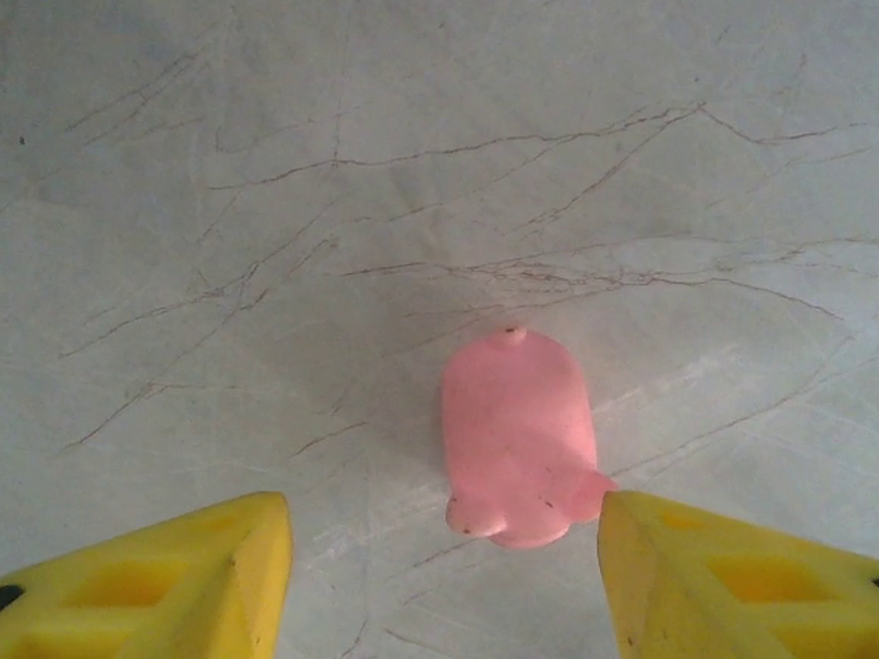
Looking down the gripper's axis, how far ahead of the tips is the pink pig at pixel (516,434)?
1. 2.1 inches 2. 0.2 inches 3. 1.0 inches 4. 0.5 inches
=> 3. 1.0 inches
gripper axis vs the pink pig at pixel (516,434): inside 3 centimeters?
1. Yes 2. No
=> 1. Yes
